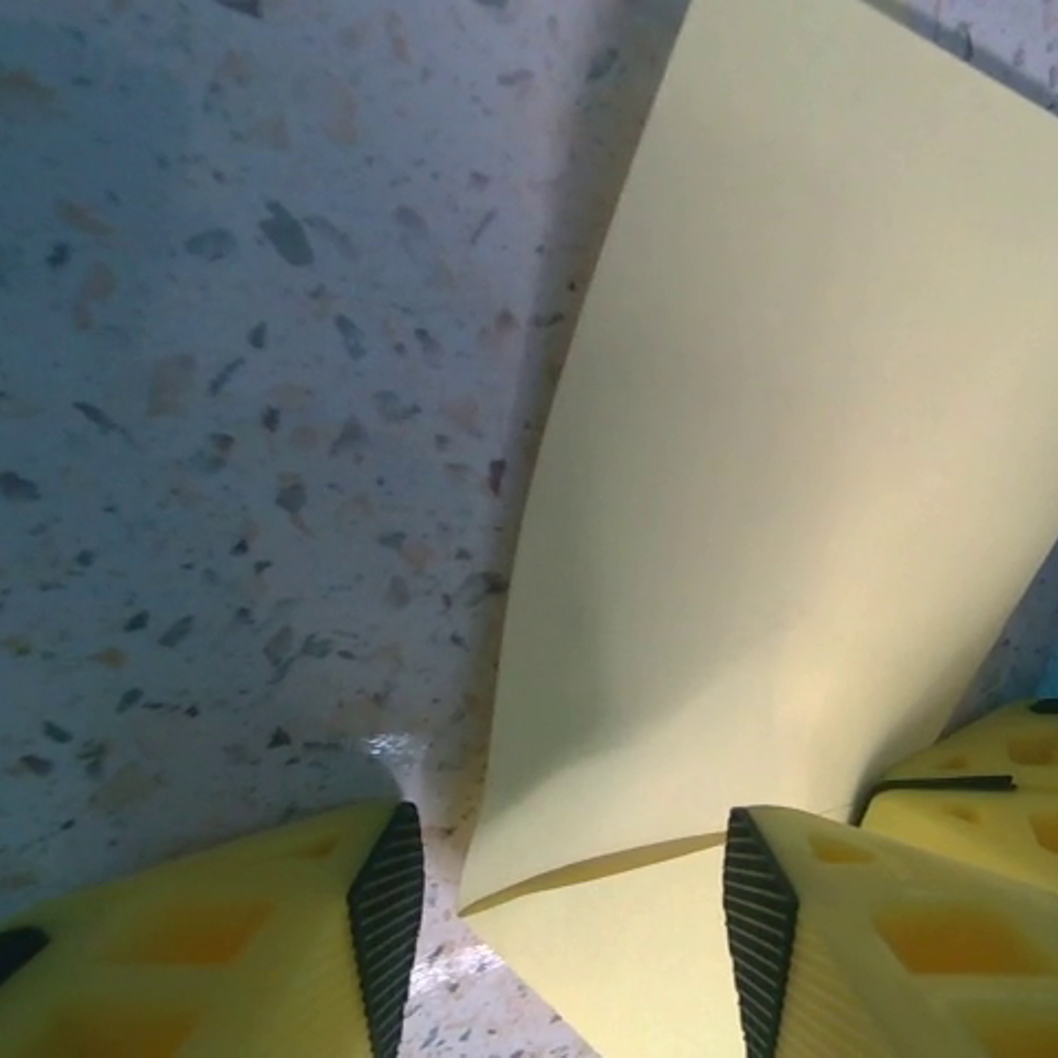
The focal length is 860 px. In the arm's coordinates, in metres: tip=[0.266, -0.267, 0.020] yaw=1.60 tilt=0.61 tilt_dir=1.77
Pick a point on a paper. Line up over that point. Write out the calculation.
Paper: at (887, 303)
Where the gripper would land: (521, 789)
Gap right in the image: about 0.054 m
Gap up in the image: about 0.052 m
Image right, in the arm's axes = (cos(yaw), sin(yaw)) = (cos(1.60), sin(1.60)) = (-0.029, 1.000)
Image up, in the arm's axes = (-sin(yaw), cos(yaw)) = (-1.000, -0.029)
Move = gap right * image right + gap up * image up = 0.054 * (-0.029, 1.000) + 0.052 * (-1.000, -0.029) = (-0.054, 0.052) m
Target = tip + move = (0.266, -0.267) + (-0.054, 0.052) = (0.212, -0.215) m
Distance to move = sqrt((-0.054)^2 + 0.052^2) = 0.075 m
Already lined up (within 0.02 m)? 0.075 >= 0.02, so no
